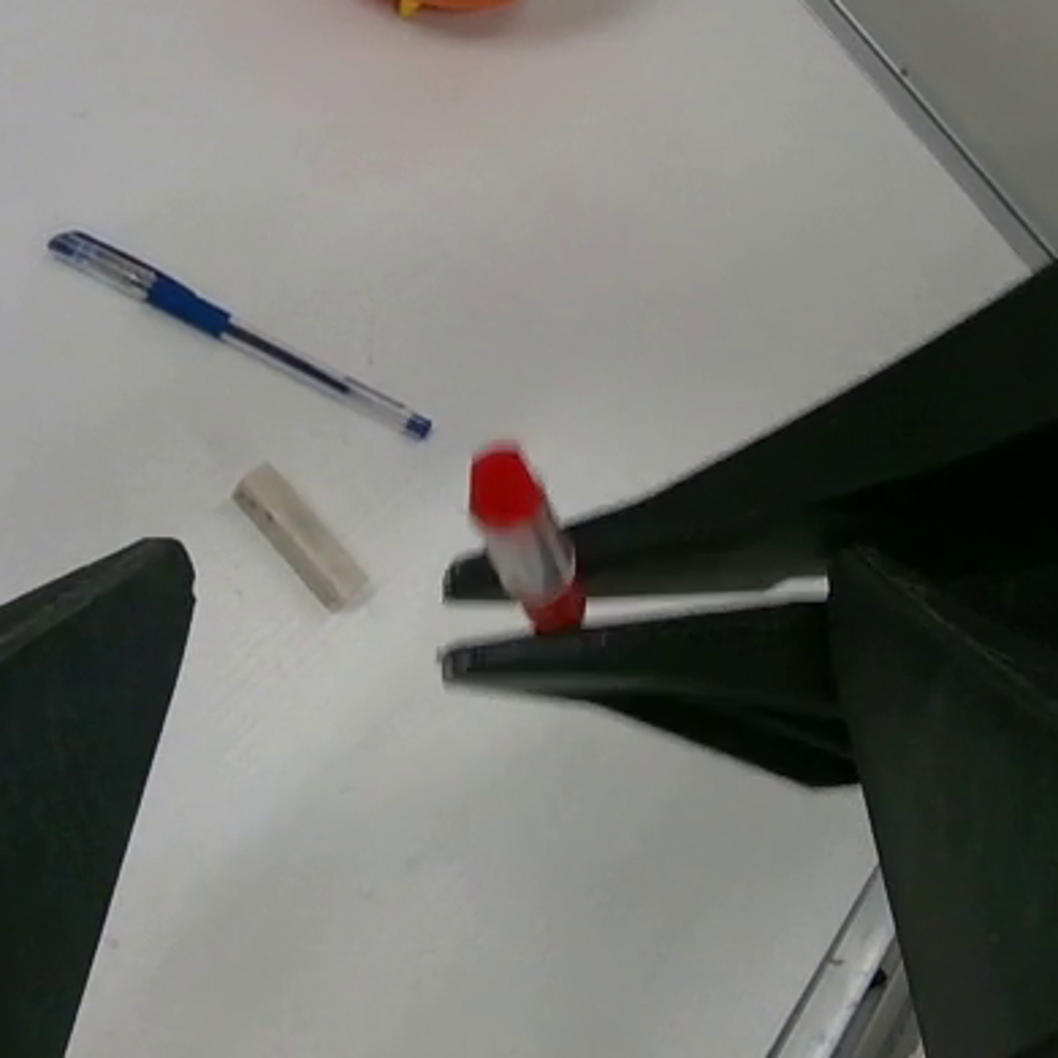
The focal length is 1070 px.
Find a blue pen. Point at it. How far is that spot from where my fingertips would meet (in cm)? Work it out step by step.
Where the fingertips would meet: at (503, 566), depth ~ 14.9 cm
Blue pen: at (231, 326), depth ~ 38.7 cm
Ahead = object depth - fingertip depth = 38.7 - 14.9 = 23.8 cm
Right of the fingertips ~ -10.8 cm
Down from the fingertips ~ -6.0 cm
Total distance = sqrt(ahead**2 + right**2 + down**2) = sqrt(23.8**2 + (-10.8)**2 + (-6.0)**2) = 26.8 cm
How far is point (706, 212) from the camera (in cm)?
52.6
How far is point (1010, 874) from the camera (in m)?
0.092
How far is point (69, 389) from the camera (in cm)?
35.7
